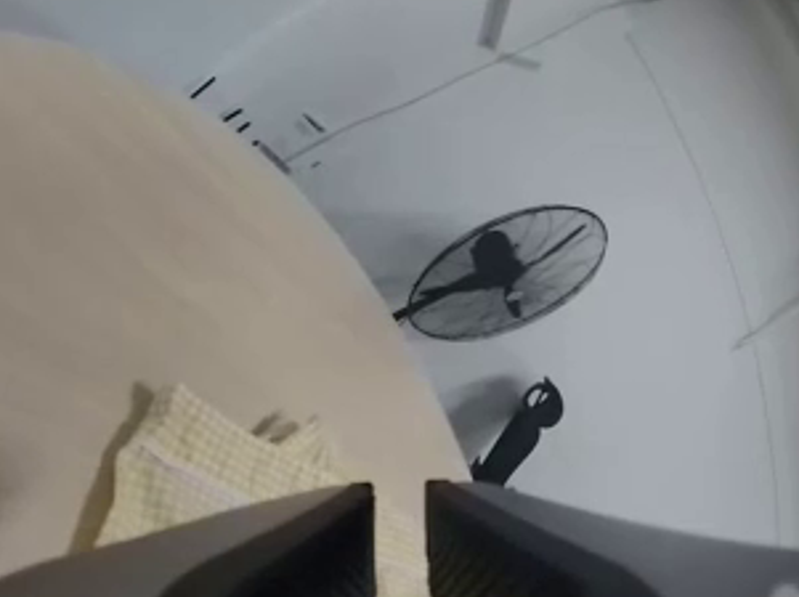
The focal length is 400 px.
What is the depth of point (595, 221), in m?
1.186
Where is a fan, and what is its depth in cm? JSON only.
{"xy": [526, 261], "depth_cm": 135.8}
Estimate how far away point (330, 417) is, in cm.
37.8
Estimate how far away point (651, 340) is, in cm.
170.0
